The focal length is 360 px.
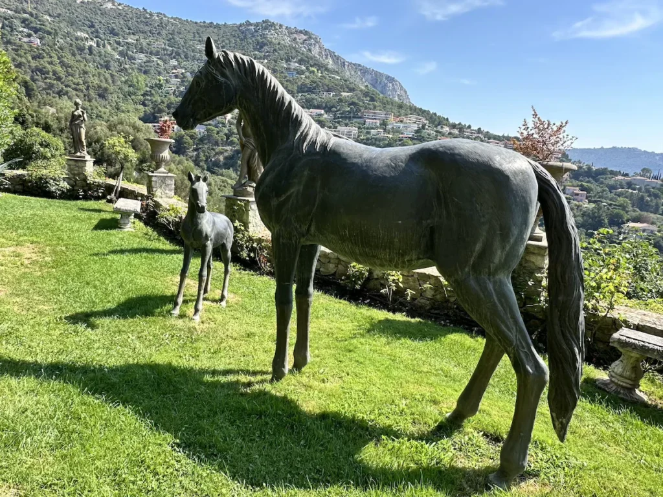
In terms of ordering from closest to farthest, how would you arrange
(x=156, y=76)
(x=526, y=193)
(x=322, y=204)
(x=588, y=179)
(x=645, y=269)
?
1. (x=526, y=193)
2. (x=322, y=204)
3. (x=645, y=269)
4. (x=588, y=179)
5. (x=156, y=76)

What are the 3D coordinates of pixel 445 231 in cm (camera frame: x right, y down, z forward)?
(68, -10, 217)

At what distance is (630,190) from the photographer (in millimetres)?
23625

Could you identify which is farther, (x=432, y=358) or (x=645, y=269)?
(x=645, y=269)

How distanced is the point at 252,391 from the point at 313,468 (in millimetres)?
950

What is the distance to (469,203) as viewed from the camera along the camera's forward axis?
207cm

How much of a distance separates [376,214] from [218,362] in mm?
2245

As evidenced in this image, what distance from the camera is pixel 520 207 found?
6.76 ft

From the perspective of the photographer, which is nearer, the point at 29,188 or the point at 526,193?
the point at 526,193

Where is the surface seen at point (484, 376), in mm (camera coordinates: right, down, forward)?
(1113, 934, 2641)

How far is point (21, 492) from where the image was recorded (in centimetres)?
184

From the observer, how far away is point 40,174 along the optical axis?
1229cm

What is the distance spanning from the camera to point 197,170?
34.7m

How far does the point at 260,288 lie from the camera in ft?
19.9

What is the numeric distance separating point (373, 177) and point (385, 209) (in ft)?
0.79

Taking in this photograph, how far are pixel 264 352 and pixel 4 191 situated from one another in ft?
45.5

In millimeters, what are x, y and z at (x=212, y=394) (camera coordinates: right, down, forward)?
(-958, 1171, 2914)

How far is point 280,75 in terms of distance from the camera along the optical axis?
6675 cm

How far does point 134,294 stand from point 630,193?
27.6m

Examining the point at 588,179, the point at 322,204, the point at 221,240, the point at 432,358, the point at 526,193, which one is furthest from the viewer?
the point at 588,179

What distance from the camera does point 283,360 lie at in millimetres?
3146

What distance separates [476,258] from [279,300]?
5.29ft
